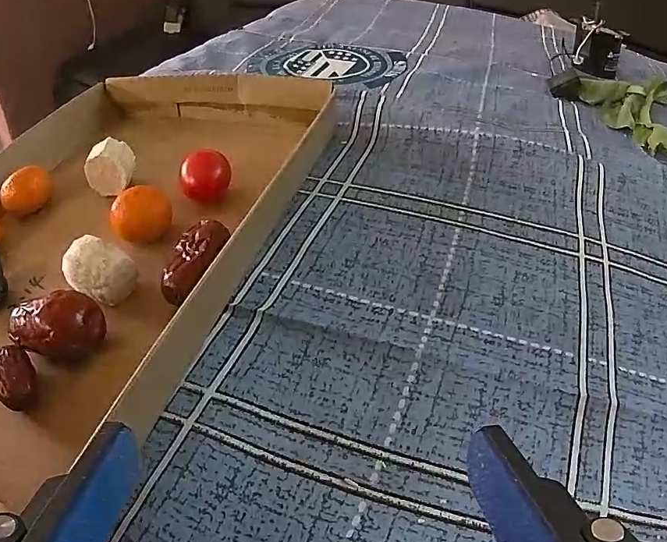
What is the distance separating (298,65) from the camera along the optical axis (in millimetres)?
440

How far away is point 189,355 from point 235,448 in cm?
4.2

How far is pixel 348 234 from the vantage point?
247 mm

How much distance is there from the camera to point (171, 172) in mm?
289

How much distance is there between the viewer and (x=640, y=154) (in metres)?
0.312

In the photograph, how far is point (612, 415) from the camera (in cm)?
16.4

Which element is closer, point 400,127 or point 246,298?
point 246,298

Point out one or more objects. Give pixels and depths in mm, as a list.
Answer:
- red tomato (205, 175): 250 mm
- shallow cardboard tray (184, 338): 167 mm

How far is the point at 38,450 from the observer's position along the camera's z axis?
0.150 metres

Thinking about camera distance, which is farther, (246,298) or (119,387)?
(246,298)

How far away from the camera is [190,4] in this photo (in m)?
1.470

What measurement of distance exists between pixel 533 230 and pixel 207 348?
18.2 cm

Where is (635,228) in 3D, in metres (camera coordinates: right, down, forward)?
(0.185, -0.029, 0.252)

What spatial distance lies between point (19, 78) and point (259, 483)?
60.68 inches

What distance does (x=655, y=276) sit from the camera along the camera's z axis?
0.734ft

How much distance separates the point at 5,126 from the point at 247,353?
1.521 m

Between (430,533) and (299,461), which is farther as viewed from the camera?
(299,461)

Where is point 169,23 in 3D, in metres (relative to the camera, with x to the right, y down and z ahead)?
(-0.552, -0.871, 1.444)
